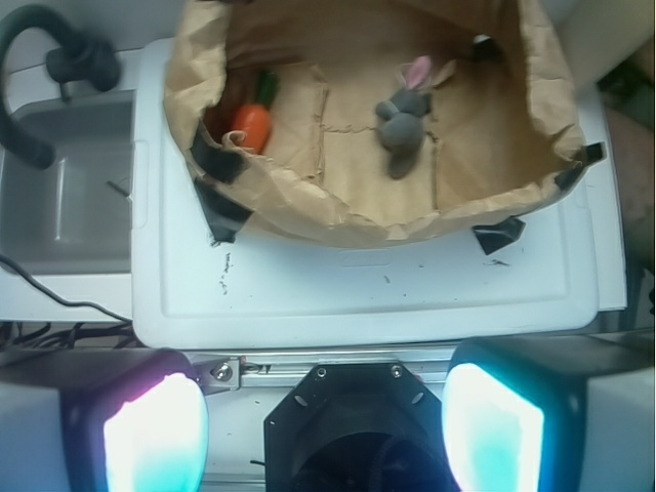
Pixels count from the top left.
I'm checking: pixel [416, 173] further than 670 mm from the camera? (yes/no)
no
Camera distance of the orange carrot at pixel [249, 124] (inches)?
11 in
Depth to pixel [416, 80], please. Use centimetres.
30 cm
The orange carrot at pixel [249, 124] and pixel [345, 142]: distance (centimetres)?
9 cm
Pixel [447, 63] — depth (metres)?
0.31 m
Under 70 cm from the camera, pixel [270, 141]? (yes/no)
yes
